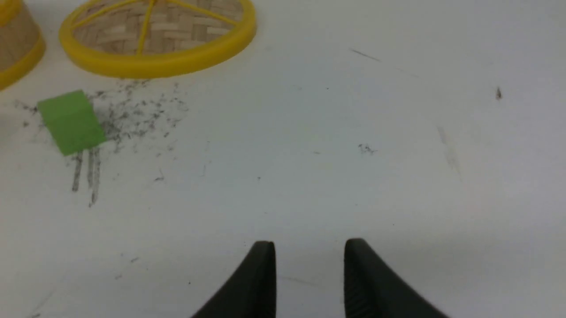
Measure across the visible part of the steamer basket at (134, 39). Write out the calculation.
Real span ≈ 20.3 cm
Edge pixels: (60, 39), (251, 39)
Span in the image = 251 - 60 = 191 px
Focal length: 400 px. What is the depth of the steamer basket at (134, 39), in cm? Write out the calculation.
Depth = focal length · real span / span in the image = 400 · 20.3 / 191 = 42.5 cm
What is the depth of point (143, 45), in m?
0.405
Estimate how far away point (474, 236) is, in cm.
26.6
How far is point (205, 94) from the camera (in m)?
0.380
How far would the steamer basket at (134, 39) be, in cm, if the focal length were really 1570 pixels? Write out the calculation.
Depth = focal length · real span / span in the image = 1570 · 20.3 / 191 = 166.9 cm
